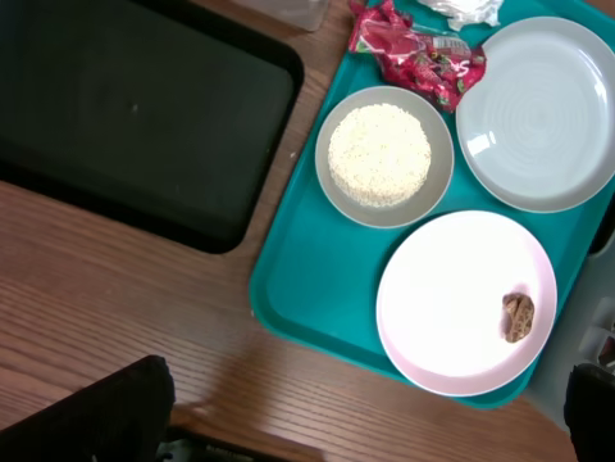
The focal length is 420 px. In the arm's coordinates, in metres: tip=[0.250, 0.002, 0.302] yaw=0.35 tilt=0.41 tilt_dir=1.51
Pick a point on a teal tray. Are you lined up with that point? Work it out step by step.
Teal tray: pixel (324, 254)
Going straight down, the gripper lands at: (314, 240)
Error right in the image ≈ 0.010 m
Error up in the image ≈ -0.013 m
Image right, in the arm's axes = (cos(yaw), sin(yaw)) = (cos(0.35), sin(0.35)) = (0.939, 0.343)
Image up, in the arm's axes = (-sin(yaw), cos(yaw)) = (-0.343, 0.939)
Move = error right × image right + error up × image up = 0.010 × (0.939, 0.343) + (-0.013) × (-0.343, 0.939) = (0.014, -0.009) m
New position = tip + move = (0.250, 0.002) + (0.014, -0.009) = (0.264, -0.007) m
Length of the move = √(0.014² + (-0.009)²) = 0.017 m
Lined up (within 0.02 m)? 0.017 < 0.02, so yes
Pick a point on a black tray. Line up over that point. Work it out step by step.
Black tray: pixel (128, 95)
Going straight down, the gripper lands at: (314, 240)
Error right in the image ≈ -0.162 m
Error up in the image ≈ 0.130 m
Image right, in the arm's axes = (cos(yaw), sin(yaw)) = (cos(0.35), sin(0.35)) = (0.939, 0.343)
Image up, in the arm's axes = (-sin(yaw), cos(yaw)) = (-0.343, 0.939)
Move = error right × image right + error up × image up = -0.162 × (0.939, 0.343) + 0.130 × (-0.343, 0.939) = (-0.197, 0.067) m
New position = tip + move = (0.250, 0.002) + (-0.197, 0.067) = (0.053, 0.069) m
Length of the move = √((-0.197)² + 0.067²) = 0.208 m
Lined up before moving (within 0.02 m)? 0.208 ≥ 0.02, so no
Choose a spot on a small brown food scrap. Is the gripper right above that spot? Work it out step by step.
Small brown food scrap: pixel (518, 306)
Going straight down, the gripper lands at: (314, 240)
Error right in the image ≈ 0.206 m
Error up in the image ≈ -0.067 m
Image right, in the arm's axes = (cos(yaw), sin(yaw)) = (cos(0.35), sin(0.35)) = (0.939, 0.343)
Image up, in the arm's axes = (-sin(yaw), cos(yaw)) = (-0.343, 0.939)
Move = error right × image right + error up × image up = 0.206 × (0.939, 0.343) + (-0.067) × (-0.343, 0.939) = (0.216, 0.008) m
New position = tip + move = (0.250, 0.002) + (0.216, 0.008) = (0.466, 0.010) m
Length of the move = √(0.216² + 0.008²) = 0.216 m
Lined up (within 0.02 m)? 0.216 ≥ 0.02, so no
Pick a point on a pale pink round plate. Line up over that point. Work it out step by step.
Pale pink round plate: pixel (473, 257)
Going straight down, the gripper lands at: (314, 240)
Error right in the image ≈ 0.158 m
Error up in the image ≈ -0.016 m
Image right, in the arm's axes = (cos(yaw), sin(yaw)) = (cos(0.35), sin(0.35)) = (0.939, 0.343)
Image up, in the arm's axes = (-sin(yaw), cos(yaw)) = (-0.343, 0.939)
Move = error right × image right + error up × image up = 0.158 × (0.939, 0.343) + (-0.016) × (-0.343, 0.939) = (0.154, 0.039) m
New position = tip + move = (0.250, 0.002) + (0.154, 0.039) = (0.404, 0.041) m
Length of the move = √(0.154² + 0.039²) = 0.159 m
Lined up before moving (within 0.02 m)? 0.159 ≥ 0.02, so no
